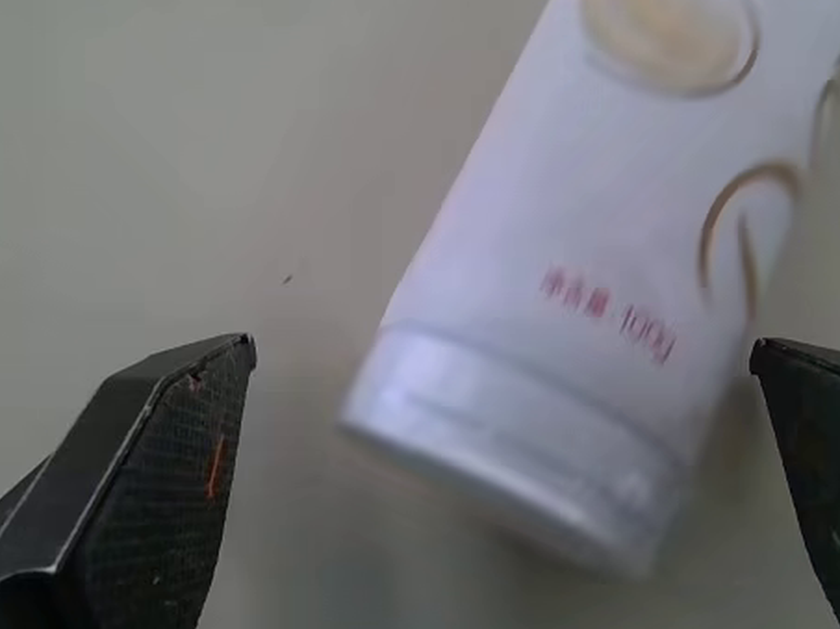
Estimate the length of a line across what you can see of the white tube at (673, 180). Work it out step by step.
True span ≈ 4.4 cm
Endpoints: (497, 100), (786, 231)
Span in pixels = √((786 - 497)² + (231 - 100)²) = 317 px
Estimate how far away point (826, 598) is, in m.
0.080
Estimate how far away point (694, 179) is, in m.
0.093
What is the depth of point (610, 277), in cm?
8.9
